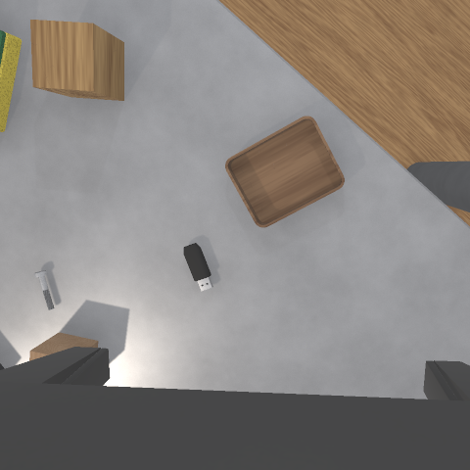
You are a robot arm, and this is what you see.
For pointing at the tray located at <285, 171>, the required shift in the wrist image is up.
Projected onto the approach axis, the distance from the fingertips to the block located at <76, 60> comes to 0.238 m.
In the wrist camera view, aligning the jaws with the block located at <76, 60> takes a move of 0.177 m left and 0.141 m up.
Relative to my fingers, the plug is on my left.
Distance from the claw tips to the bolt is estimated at 0.391 m.
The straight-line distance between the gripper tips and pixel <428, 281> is 0.314 m.
